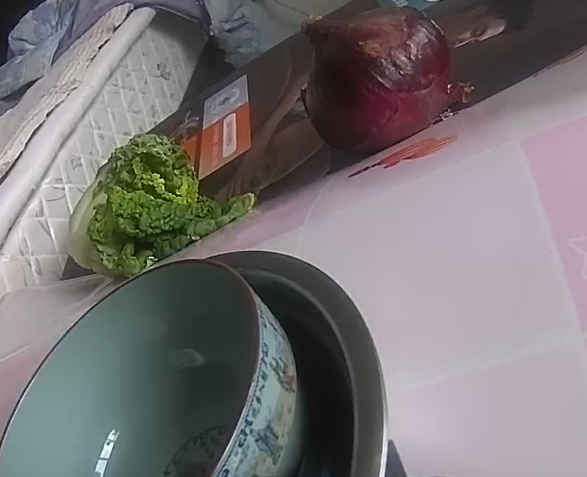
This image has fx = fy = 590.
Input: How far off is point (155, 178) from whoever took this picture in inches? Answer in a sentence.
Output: Relative to the camera, point (155, 178) sits at a depth of 17.0 inches.
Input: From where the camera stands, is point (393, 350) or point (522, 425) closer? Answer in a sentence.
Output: Of point (393, 350) and point (522, 425), the camera is closer to point (522, 425).
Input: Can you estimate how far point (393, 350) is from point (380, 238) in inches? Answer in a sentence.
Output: The real-world distance between point (380, 238) and point (393, 350) is approximately 2.3 inches.
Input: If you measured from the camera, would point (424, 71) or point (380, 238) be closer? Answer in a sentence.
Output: Of point (424, 71) and point (380, 238), the lower depth value goes to point (380, 238).
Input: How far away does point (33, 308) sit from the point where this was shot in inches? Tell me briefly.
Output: The camera depth at point (33, 308) is 19.1 inches.
